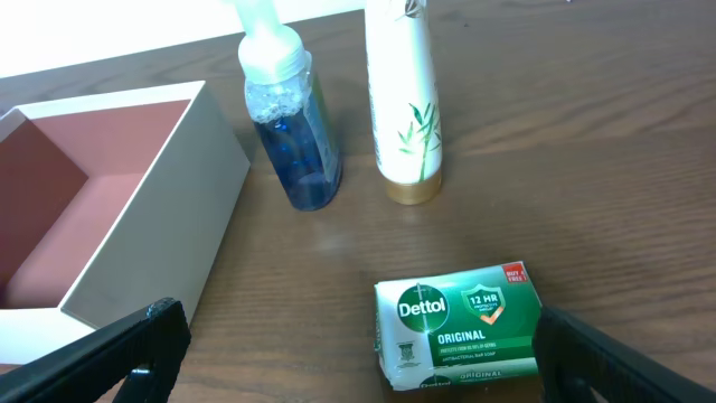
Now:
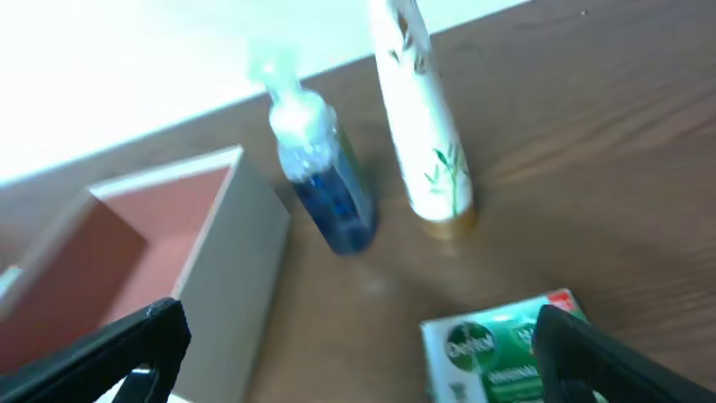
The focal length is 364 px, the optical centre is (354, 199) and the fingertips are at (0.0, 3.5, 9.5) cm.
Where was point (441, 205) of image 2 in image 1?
[409, 167]
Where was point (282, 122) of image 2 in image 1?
[252, 55]
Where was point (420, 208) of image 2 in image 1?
[386, 168]
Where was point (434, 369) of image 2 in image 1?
[384, 328]
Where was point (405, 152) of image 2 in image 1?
[381, 105]
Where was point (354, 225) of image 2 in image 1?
[316, 179]
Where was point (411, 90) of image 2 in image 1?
[398, 34]
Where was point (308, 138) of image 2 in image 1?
[279, 77]
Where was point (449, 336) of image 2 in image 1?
[403, 297]
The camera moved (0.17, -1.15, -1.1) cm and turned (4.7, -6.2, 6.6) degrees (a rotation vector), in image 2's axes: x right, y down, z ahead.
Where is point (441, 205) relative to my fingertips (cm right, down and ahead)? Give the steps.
Same point in image 1: (409, 167)
Lens distortion: small
With the camera's turn undone = (409, 167) rotated by (-4.7, 6.2, -6.6) degrees = (447, 188)
Disparity in y = 188 − 205 = -17 px
Pixels from centre = 188 − 199 = -11 px
Depth = (focal length × move down − pixels from centre × move ahead) / disparity = (364 × (-1.15) − (-11) × (-1.1)) / (-17) = (-418.6 − 12.1) / (-17) = -430.7 / (-17) = 25.3 cm
Right of the camera = (x − centre x) × depth / focal length = (441 − 354) × 25.3 / 364 = 6.0 cm
Down from the camera = (y − centre y) × depth / focal length = (205 − 199) × 25.3 / 364 = 0.4 cm
Offset = (right, down, depth) − fingertips = (6.0, 0.4, 25.3) − (0.0, 3.5, 9.5) = (6.0, -3.1, 15.8) cm
Would closing now pinch that exact spot? no
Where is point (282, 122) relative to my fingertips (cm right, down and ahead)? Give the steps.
Same point in image 1: (252, 55)
Lens distortion: small
With the camera's turn undone = (252, 55) rotated by (-4.7, 6.2, -6.6) degrees = (282, 101)
Disparity in y = 101 − 122 = -21 px
Pixels from centre = 101 − 199 = -98 px
Depth = (focal length × move down − pixels from centre × move ahead) / disparity = (364 × (-1.15) − (-98) × (-1.1)) / (-21) = (-418.6 − 107.8) / (-21) = -526.4 / (-21) = 25.1 cm
Right of the camera = (x − centre x) × depth / focal length = (282 − 354) × 25.1 / 364 = -5.0 cm
Down from the camera = (y − centre y) × depth / focal length = (122 − 199) × 25.1 / 364 = -5.3 cm
Offset = (right, down, depth) − fingertips = (-5.0, -5.3, 25.1) − (0.0, 3.5, 9.5) = (-5.0, -8.8, 15.6) cm
Would closing now pinch that exact spot? no
